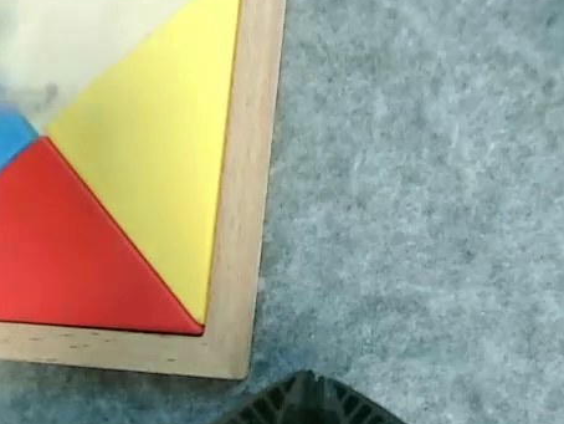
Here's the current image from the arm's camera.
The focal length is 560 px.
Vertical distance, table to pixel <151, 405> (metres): 0.000
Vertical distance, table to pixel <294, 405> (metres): 0.026
